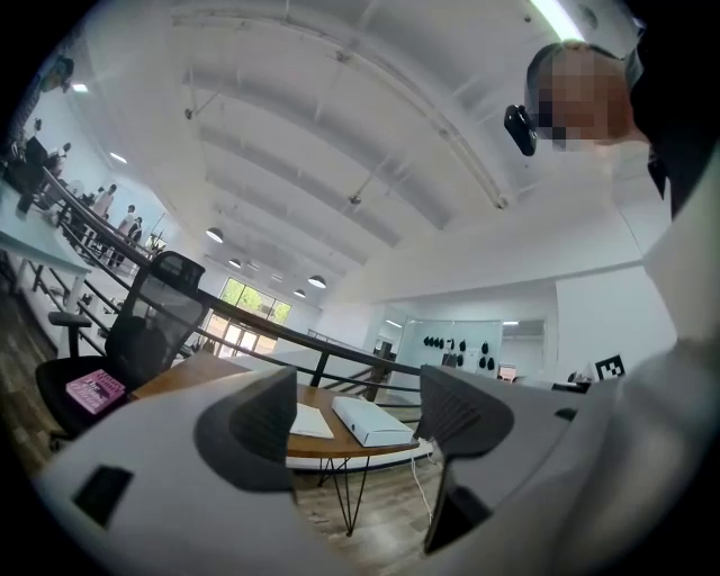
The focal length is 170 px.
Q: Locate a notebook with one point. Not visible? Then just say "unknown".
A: x=312, y=422
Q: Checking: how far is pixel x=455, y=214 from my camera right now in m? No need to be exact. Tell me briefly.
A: The camera is 2.8 meters from pixel x=455, y=214.
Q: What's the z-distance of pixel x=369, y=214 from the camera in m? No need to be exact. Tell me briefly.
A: Depth: 3.8 meters.
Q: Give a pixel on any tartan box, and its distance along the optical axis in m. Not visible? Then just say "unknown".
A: unknown
